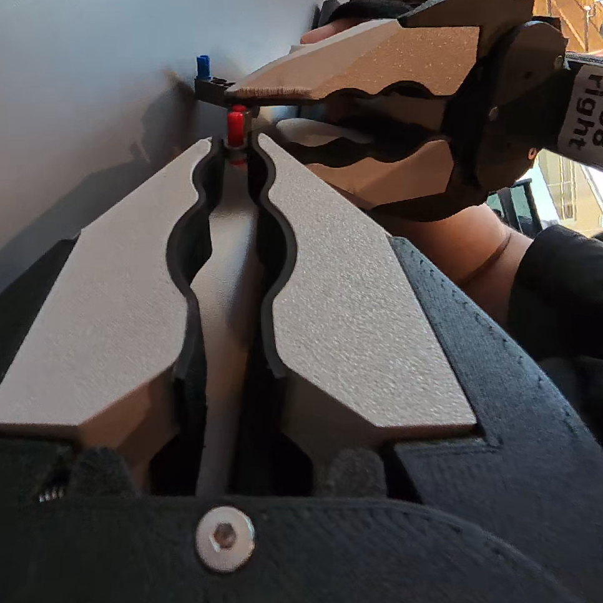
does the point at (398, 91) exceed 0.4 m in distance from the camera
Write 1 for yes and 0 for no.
0

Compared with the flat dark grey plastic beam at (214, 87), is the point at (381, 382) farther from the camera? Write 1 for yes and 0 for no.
0

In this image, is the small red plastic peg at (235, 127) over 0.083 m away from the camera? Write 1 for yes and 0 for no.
1

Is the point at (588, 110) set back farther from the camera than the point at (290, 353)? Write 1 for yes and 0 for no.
1

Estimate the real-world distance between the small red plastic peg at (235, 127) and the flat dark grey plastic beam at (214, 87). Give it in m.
Around 0.024 m.

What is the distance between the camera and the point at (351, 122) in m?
Around 0.213 m.

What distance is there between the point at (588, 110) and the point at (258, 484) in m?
Around 0.195 m.

